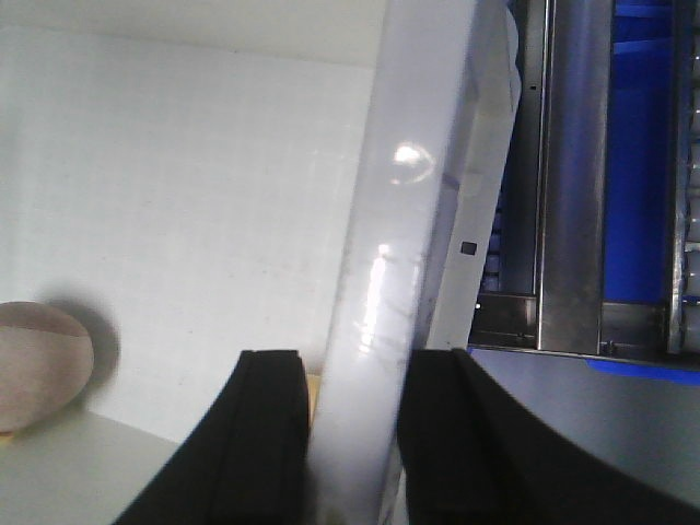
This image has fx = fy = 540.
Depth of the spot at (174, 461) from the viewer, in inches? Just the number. 3.1
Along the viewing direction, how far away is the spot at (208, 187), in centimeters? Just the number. 36.1
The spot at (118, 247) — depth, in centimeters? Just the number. 37.9
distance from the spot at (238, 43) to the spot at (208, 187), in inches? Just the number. 3.7
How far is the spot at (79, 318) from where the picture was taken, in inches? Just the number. 15.3
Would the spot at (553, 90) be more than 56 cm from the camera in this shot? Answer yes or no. no
